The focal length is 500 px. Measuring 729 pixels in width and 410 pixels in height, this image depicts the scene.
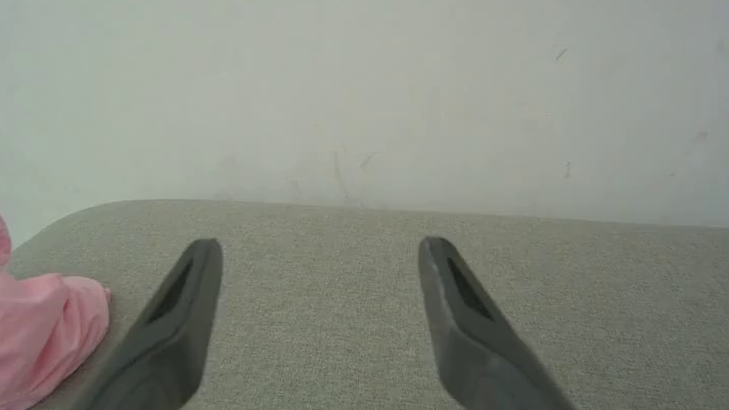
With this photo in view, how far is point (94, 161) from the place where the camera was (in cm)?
67.1

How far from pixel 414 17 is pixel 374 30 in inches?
1.71

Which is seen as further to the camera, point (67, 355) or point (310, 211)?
point (310, 211)

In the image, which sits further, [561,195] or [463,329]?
[561,195]

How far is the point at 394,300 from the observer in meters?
0.349

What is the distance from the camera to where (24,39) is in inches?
23.19

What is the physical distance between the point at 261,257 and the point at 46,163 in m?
0.470

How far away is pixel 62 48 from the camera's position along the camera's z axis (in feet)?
1.933

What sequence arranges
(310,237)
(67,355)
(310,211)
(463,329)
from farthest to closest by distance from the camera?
1. (310,211)
2. (310,237)
3. (67,355)
4. (463,329)

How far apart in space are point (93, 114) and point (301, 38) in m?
0.303

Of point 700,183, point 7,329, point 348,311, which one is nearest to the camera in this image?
point 7,329

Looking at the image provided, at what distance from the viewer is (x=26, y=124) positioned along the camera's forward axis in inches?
25.76

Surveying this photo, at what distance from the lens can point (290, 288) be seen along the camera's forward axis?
0.367 meters

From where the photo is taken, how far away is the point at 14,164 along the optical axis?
694 millimetres

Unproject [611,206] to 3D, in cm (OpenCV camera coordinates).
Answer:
(28.2, 0.1, 59.0)

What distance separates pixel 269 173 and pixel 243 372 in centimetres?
37.4

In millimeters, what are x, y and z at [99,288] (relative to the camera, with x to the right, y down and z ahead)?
(-188, 60, 352)

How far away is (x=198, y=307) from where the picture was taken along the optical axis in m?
0.088

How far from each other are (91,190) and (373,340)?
56.0 centimetres

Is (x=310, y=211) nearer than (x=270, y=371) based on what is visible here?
No

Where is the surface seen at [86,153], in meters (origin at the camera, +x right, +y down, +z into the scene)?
(-0.380, -0.069, 0.667)

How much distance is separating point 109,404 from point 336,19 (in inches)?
20.03

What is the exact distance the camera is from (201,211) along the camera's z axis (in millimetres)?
502
